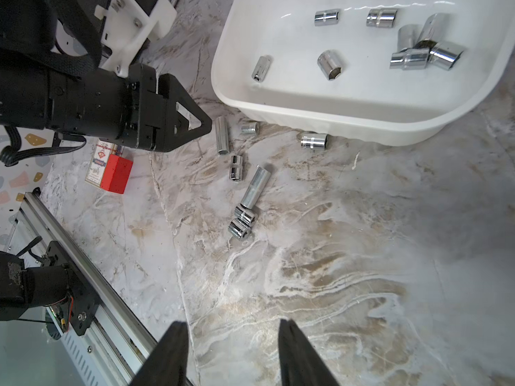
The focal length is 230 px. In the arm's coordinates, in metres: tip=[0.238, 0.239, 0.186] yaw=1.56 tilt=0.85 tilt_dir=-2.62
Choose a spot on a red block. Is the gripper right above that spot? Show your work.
Red block: pixel (118, 170)
Going straight down, the gripper lands at: (317, 290)
Offset right in the image ≈ -0.314 m
Offset up in the image ≈ 0.166 m
Image right, in the arm's axes = (cos(yaw), sin(yaw)) = (cos(1.56), sin(1.56)) = (0.011, 1.000)
Image up, in the arm's axes = (-sin(yaw), cos(yaw)) = (-1.000, 0.011)
Move = offset right × image right + offset up × image up = -0.314 × (0.011, 1.000) + 0.166 × (-1.000, 0.011) = (-0.169, -0.312) m
Goal = tip + move = (0.238, 0.239) + (-0.169, -0.312) = (0.069, -0.073) m
Length of the move = √((-0.169)² + (-0.312)²) = 0.355 m
Lined up (within 0.02 m)? 0.355 ≥ 0.02, so no
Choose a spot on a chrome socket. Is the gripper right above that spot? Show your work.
Chrome socket: pixel (380, 18)
Going straight down, the gripper lands at: (317, 290)
Offset right in the image ≈ 0.086 m
Offset up in the image ≈ 0.260 m
Image right, in the arm's axes = (cos(yaw), sin(yaw)) = (cos(1.56), sin(1.56)) = (0.011, 1.000)
Image up, in the arm's axes = (-sin(yaw), cos(yaw)) = (-1.000, 0.011)
Move = offset right × image right + offset up × image up = 0.086 × (0.011, 1.000) + 0.260 × (-1.000, 0.011) = (-0.259, 0.089) m
Goal = tip + move = (0.238, 0.239) + (-0.259, 0.089) = (-0.021, 0.328) m
Length of the move = √((-0.259)² + 0.089²) = 0.274 m
Lined up (within 0.02 m)? 0.274 ≥ 0.02, so no
